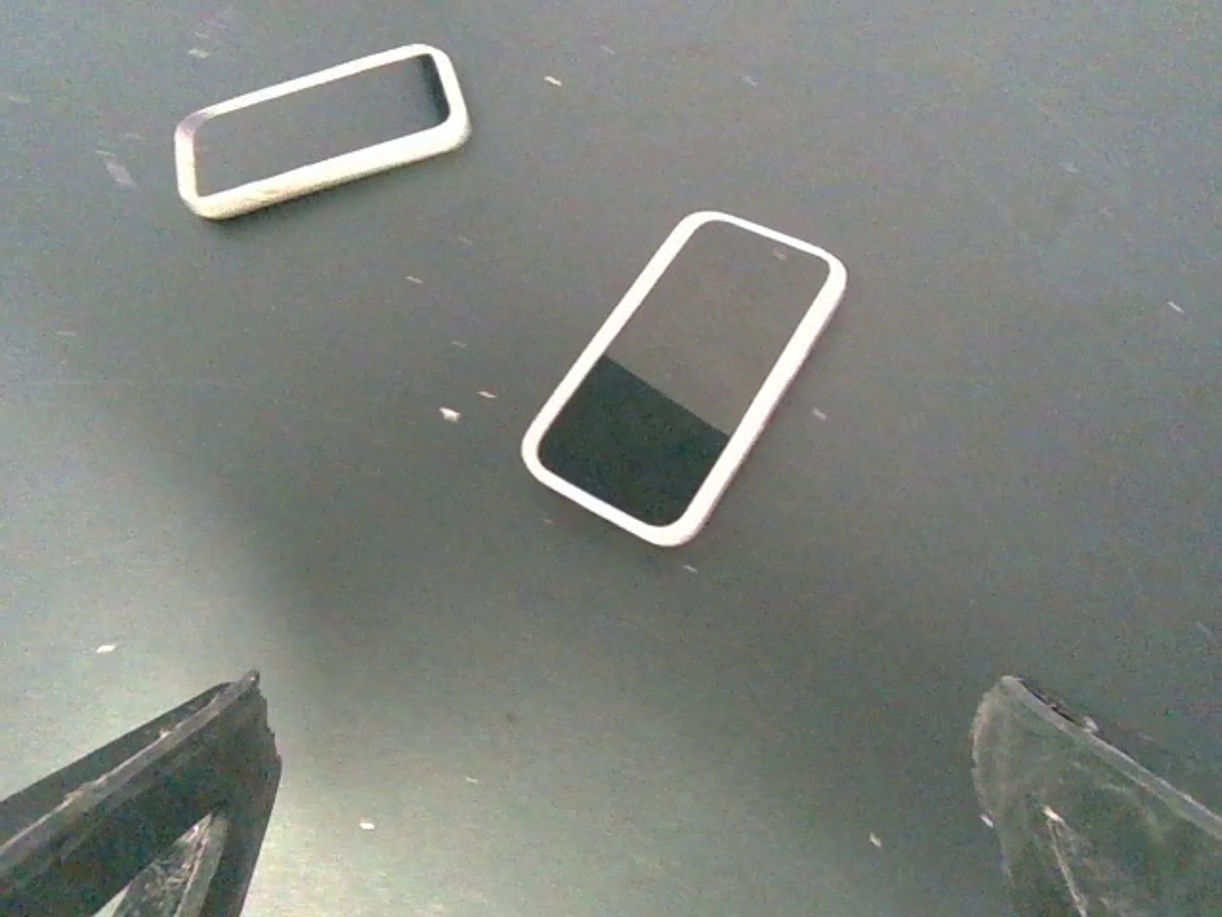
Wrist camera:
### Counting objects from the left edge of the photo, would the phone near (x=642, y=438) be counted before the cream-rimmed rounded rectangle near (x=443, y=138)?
No

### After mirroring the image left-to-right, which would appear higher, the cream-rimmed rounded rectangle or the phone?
The cream-rimmed rounded rectangle

